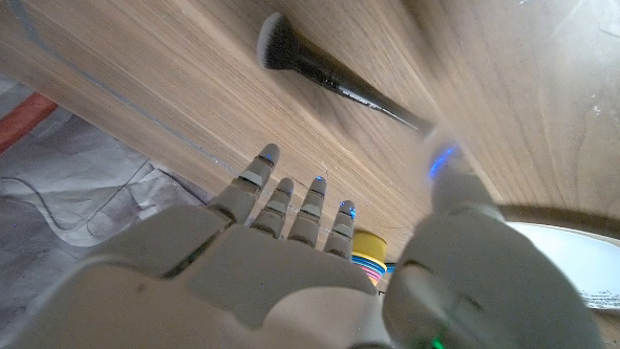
> So how far away from us is pixel (424, 96) in this picture? [metres]
0.174
> The plate at pixel (565, 249) is how far from the black makeup brush at pixel (324, 71)? [metres]
0.323
> Nearer to camera: the plate at pixel (565, 249), or the black makeup brush at pixel (324, 71)?
black makeup brush
> I need to know: is pixel (67, 99) nearer the camera than pixel (260, 100) is? Answer yes or no.
no
> Say which is nearer to the lens: pixel (557, 165) or pixel (62, 16).
pixel (557, 165)
